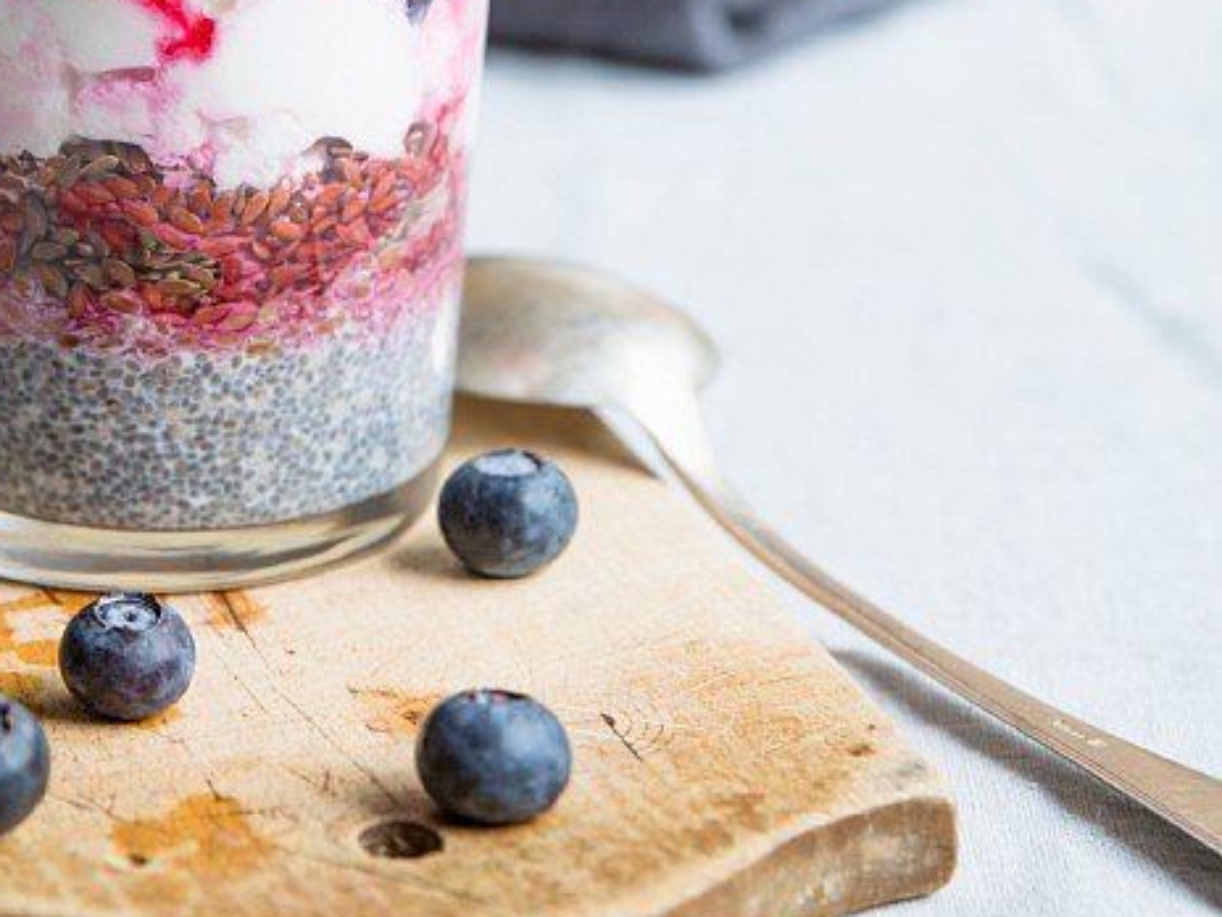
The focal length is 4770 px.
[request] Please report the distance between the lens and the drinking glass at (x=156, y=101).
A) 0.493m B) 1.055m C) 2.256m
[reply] A
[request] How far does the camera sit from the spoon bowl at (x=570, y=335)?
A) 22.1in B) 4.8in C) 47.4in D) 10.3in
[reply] A
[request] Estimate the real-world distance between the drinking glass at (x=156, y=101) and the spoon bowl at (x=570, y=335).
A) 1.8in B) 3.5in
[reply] B
